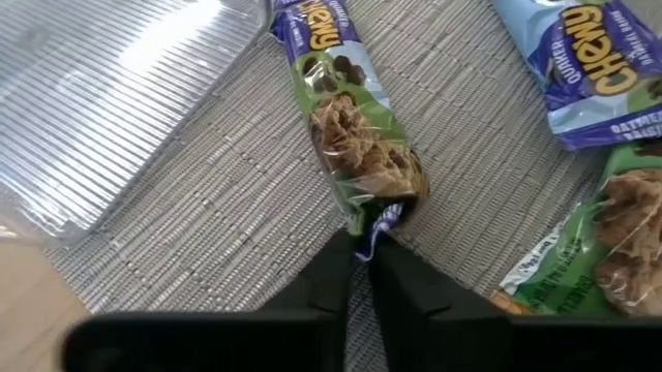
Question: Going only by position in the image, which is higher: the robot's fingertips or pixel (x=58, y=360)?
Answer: the robot's fingertips

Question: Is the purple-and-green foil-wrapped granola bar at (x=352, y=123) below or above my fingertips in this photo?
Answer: above

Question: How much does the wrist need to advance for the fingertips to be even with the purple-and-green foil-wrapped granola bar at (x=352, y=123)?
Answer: 0.2 in

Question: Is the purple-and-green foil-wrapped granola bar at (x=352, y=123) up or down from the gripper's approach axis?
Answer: up

